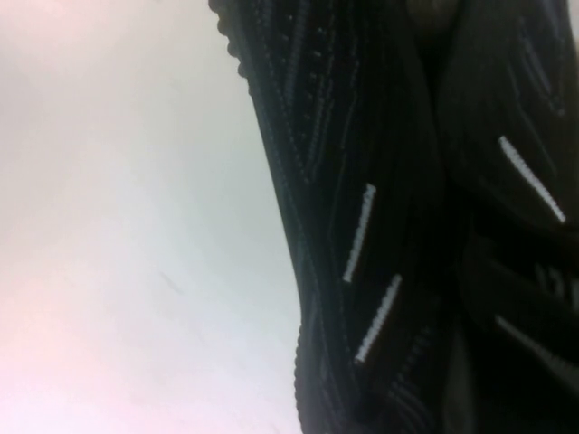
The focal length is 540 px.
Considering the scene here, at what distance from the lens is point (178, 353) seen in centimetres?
35.8

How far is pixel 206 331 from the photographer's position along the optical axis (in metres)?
0.361

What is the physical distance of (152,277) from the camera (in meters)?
0.368

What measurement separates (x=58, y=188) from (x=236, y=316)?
153 mm

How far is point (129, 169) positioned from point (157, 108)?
0.050 metres

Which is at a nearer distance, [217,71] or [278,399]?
[278,399]

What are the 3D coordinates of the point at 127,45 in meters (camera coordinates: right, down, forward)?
(-0.114, -0.131, 0.404)

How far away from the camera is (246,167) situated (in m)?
0.385

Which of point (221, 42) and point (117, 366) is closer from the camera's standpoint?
point (117, 366)

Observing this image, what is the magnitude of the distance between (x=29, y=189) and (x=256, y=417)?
0.717ft

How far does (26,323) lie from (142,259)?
84mm

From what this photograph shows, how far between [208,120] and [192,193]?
0.182ft

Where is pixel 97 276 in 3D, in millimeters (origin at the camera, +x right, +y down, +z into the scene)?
(-124, 36, 367)

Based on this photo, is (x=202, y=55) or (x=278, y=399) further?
(x=202, y=55)

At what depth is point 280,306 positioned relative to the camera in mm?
365

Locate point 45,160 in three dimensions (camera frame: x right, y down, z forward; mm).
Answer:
(-165, -44, 384)

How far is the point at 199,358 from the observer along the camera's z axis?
358 millimetres

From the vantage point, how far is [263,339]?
14.21 inches

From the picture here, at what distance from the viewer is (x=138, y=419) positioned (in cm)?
35.0

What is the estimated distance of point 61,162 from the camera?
384 millimetres

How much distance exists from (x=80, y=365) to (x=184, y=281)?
8.4cm
